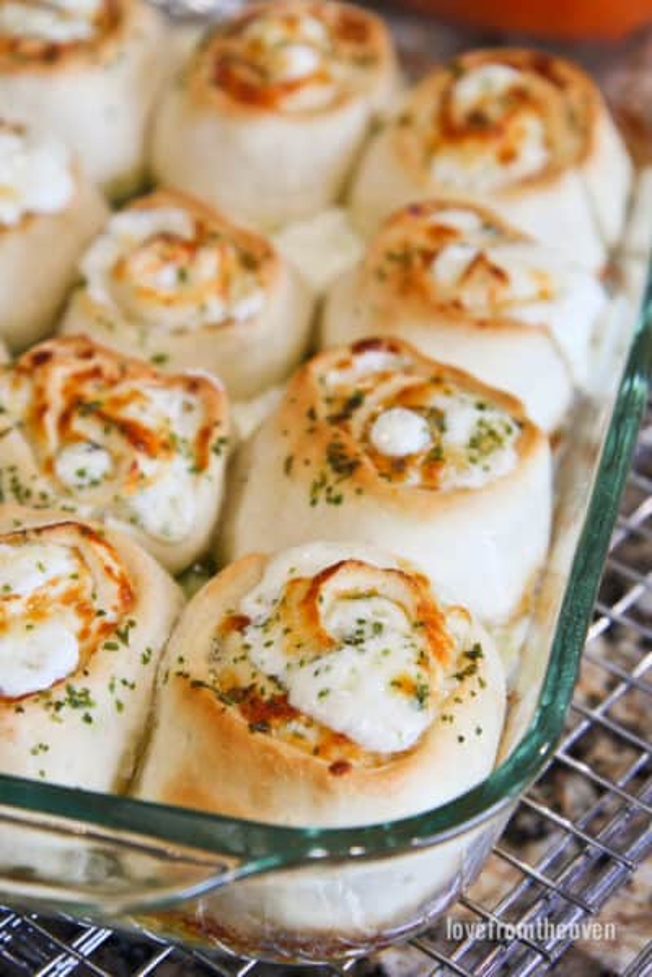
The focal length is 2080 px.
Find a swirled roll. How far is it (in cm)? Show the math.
Pixel: (323, 692)
Endpoints: (157, 709), (502, 676)
Span in pixels = sqrt((502 - 157)^2 + (709 - 676)^2) = 347 px
True span: about 7.0 cm
Distance = focal length * true span / span in pixels = 2080 * 7.0 / 347 = 42.0 cm
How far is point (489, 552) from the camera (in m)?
0.469
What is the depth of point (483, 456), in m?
0.473
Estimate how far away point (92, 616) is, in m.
0.435
